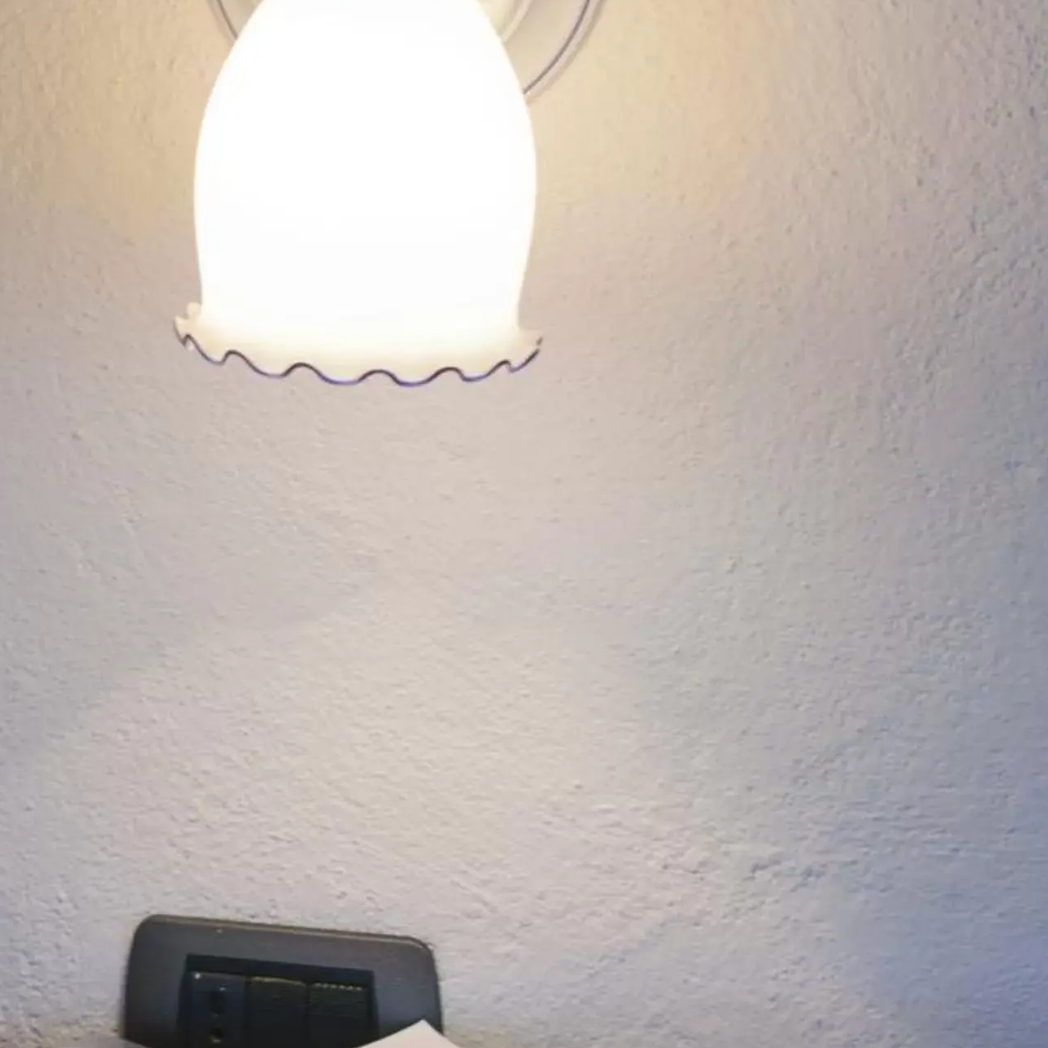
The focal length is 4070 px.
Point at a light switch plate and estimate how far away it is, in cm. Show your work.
Pixel: (272, 991)
Opposite edges: (127, 991), (435, 989)
Apparent size = √((435 - 127)² + (991 - 989)²) = 308 px
Real size ≈ 11.9 cm
Depth = focal length × real size / apparent size = 4070 × 11.9 / 308 = 157.2 cm
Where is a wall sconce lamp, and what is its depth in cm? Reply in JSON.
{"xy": [384, 38], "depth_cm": 131.3}
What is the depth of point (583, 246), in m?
1.489
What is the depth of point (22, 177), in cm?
152.0
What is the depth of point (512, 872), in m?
1.556
